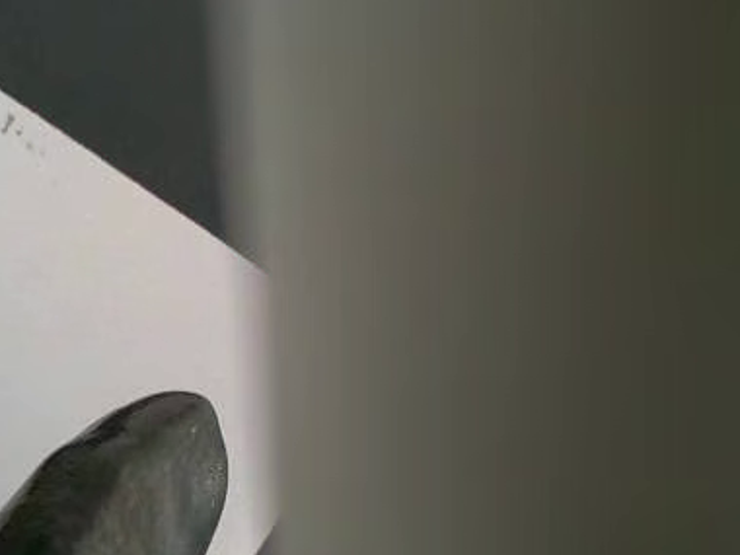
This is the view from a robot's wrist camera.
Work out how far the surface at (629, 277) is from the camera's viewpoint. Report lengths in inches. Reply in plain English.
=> Along the camera's viewing axis, the surface at (629, 277) is 4.0in out.
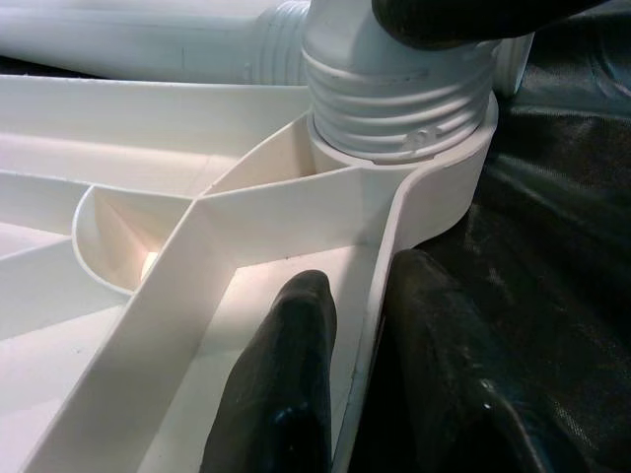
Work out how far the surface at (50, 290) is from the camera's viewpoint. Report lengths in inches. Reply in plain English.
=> Along the camera's viewing axis, the surface at (50, 290) is 5.2in out.
